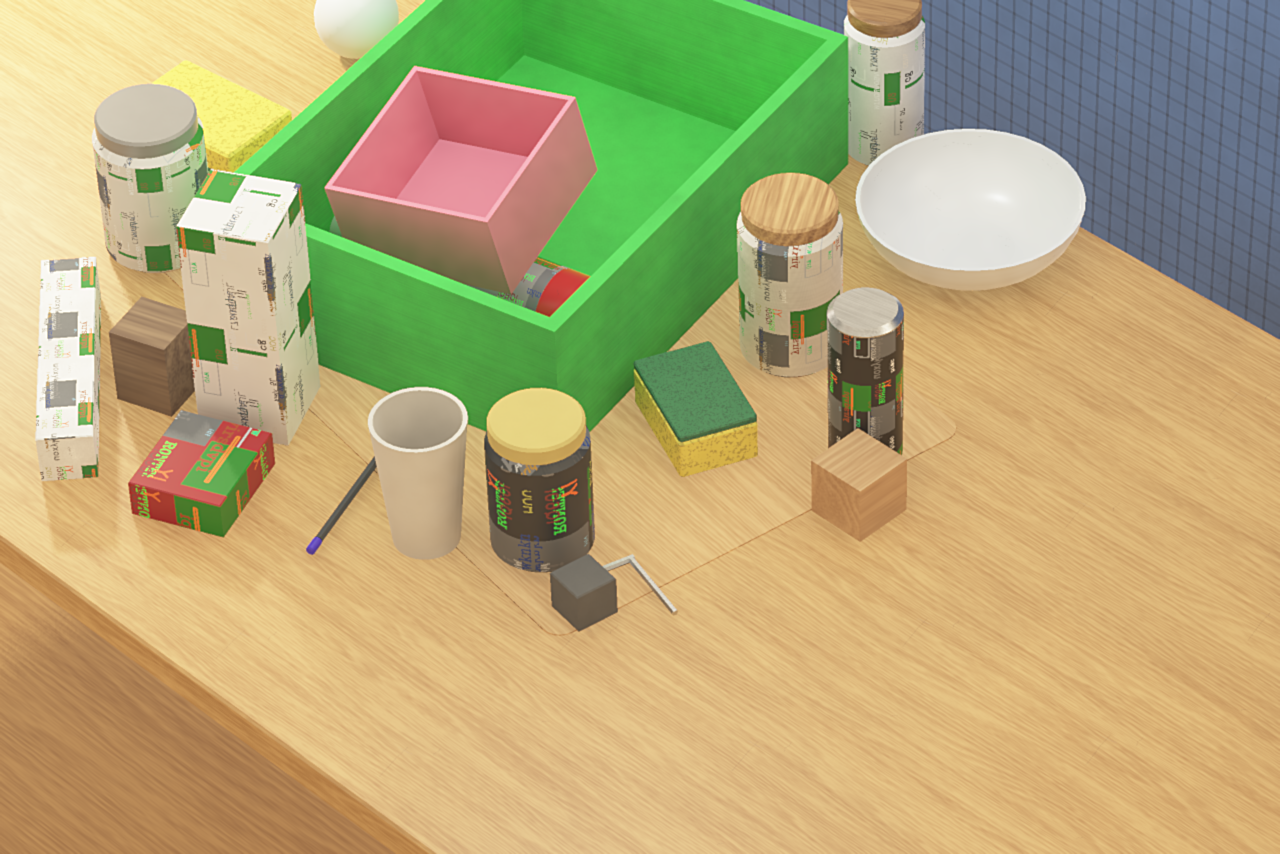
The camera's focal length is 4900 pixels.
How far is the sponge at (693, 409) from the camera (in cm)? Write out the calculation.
True size ~ 6.8 cm
Edge pixels: (654, 433), (736, 384)
Size in pixels = sqrt((736 - 654)**2 + (433 - 384)**2) = 96 px
Distance = focal length * true size / size in pixels = 4900 * 6.8 / 96 = 347.1 cm
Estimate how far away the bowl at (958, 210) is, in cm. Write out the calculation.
True size ~ 16.8 cm
Edge pixels: (857, 210), (1084, 210)
Size in pixels = 1084 - 857 = 227 px
Distance = focal length * true size / size in pixels = 4900 * 16.8 / 227 = 362.6 cm
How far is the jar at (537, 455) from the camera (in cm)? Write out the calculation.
True size ~ 12.8 cm
Edge pixels: (534, 388), (544, 572)
Size in pixels = sqrt((544 - 534)**2 + (572 - 388)**2) = 184 px
Distance = focal length * true size / size in pixels = 4900 * 12.8 / 184 = 340.9 cm
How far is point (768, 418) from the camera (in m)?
3.509
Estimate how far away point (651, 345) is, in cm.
354.2
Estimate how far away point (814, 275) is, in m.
3.477
